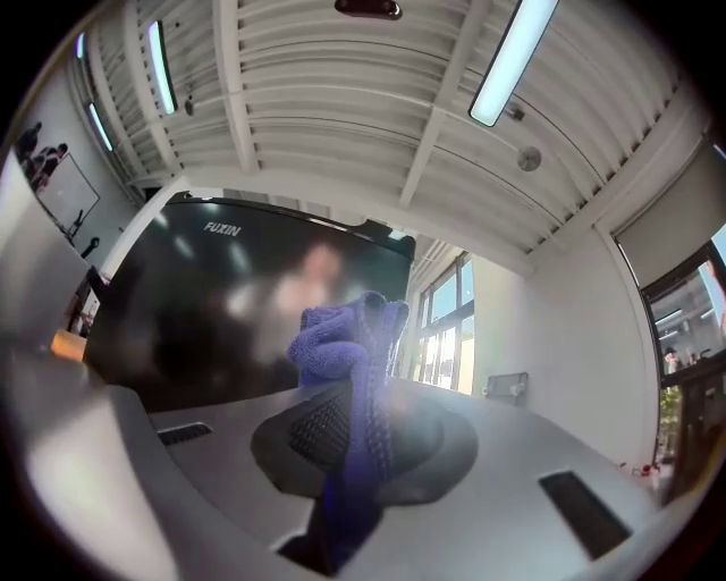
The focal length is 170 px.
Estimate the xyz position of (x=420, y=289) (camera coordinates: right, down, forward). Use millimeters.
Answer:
(2064, -84, 6648)

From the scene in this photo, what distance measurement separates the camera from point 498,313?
2288mm

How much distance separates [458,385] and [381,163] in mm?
3962

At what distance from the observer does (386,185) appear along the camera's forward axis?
5.647 feet

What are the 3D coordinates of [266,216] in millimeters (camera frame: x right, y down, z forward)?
(-109, -81, 158)

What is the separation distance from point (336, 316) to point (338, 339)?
15mm

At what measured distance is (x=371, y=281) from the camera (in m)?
0.152

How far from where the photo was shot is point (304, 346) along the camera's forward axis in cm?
10.3

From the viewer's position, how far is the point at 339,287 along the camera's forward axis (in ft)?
0.472

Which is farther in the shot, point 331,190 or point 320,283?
point 331,190

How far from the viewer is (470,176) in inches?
54.13

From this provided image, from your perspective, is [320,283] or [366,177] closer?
[320,283]

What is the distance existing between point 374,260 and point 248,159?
8.053ft

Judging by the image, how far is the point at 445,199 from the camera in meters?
1.678

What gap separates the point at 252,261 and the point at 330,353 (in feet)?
0.364

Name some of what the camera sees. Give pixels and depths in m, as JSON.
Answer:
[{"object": "blue cloth", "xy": [346, 375], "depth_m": 0.093}, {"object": "black fridge", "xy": [227, 305], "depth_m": 0.117}]

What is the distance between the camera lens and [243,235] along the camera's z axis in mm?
144

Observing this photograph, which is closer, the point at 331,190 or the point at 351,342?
the point at 351,342
